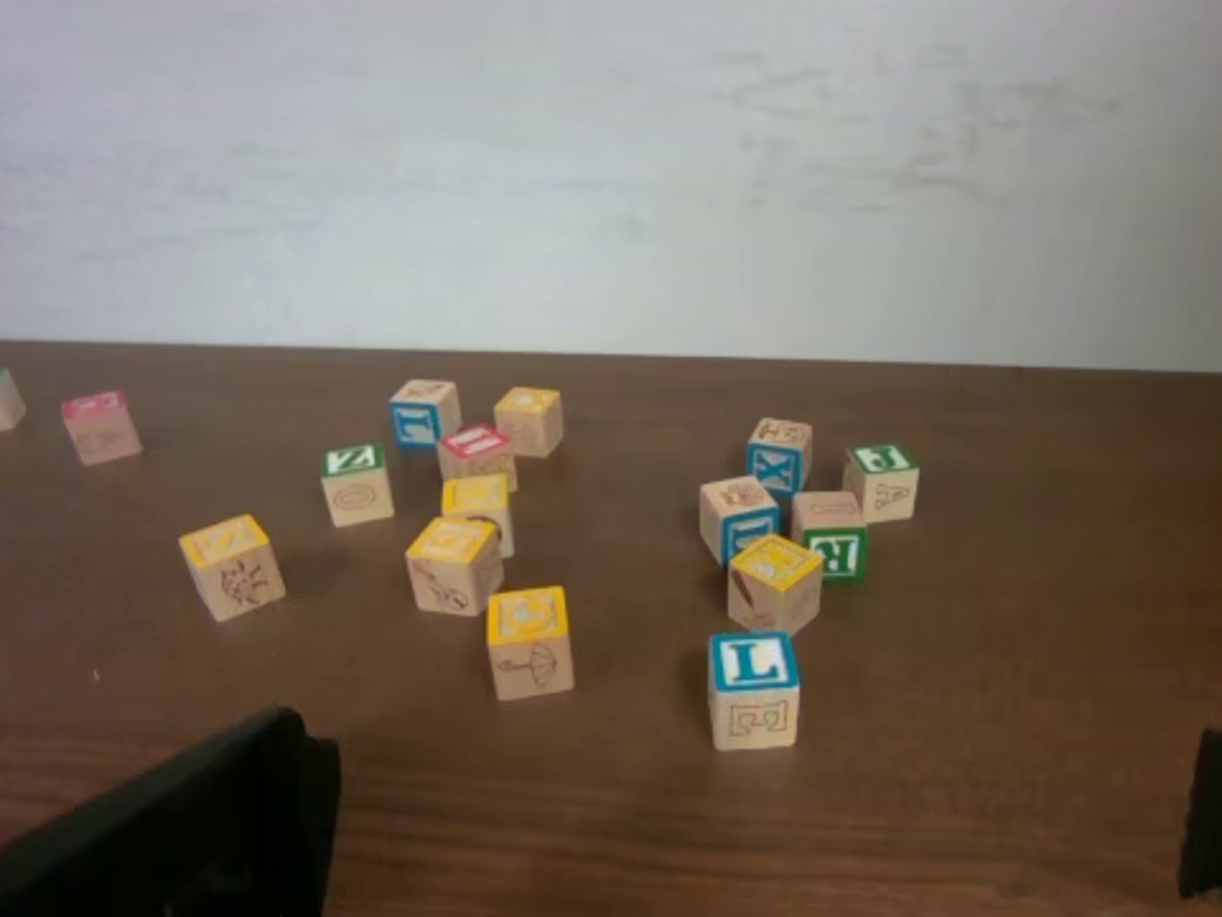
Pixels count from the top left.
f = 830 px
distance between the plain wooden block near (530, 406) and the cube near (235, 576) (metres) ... 0.19
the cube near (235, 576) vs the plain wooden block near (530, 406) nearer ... cube
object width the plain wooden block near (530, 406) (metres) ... 0.04
